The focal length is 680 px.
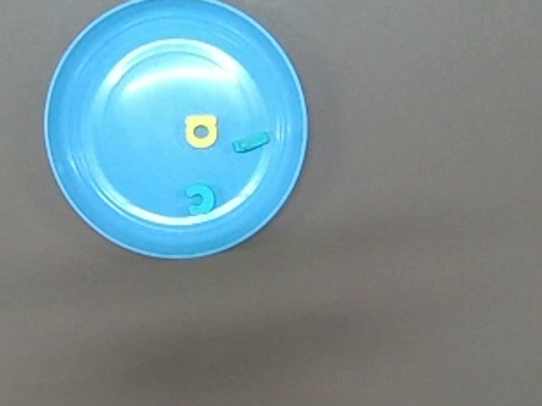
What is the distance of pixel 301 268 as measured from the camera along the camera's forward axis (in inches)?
22.03

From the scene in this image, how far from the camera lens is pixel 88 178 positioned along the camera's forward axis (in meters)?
0.525

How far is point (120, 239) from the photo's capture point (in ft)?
1.731

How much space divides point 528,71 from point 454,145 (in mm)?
79

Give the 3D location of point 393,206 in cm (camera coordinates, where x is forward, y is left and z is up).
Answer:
(55.8, -9.7, -0.3)

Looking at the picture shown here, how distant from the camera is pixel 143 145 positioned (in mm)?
530

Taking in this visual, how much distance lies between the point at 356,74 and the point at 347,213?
0.109 m

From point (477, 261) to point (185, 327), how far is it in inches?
9.71

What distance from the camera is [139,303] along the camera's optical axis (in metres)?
0.553

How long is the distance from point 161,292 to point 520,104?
0.323m

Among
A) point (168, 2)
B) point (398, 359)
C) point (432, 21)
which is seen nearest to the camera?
point (168, 2)

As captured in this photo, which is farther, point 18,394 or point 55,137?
point 18,394

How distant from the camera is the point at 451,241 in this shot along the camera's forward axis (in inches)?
22.30

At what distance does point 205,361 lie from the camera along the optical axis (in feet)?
1.852

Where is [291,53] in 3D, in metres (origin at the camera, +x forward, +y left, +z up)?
(0.535, -0.015, 0.115)

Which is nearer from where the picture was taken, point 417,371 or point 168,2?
point 168,2

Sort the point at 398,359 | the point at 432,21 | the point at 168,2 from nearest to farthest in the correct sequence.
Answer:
the point at 168,2, the point at 432,21, the point at 398,359

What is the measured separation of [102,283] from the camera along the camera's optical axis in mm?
549

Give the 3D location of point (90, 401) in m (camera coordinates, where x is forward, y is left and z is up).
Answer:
(0.562, 0.154, -0.169)

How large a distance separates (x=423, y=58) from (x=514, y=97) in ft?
0.261

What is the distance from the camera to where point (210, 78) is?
0.528 meters

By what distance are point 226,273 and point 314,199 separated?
0.305 ft
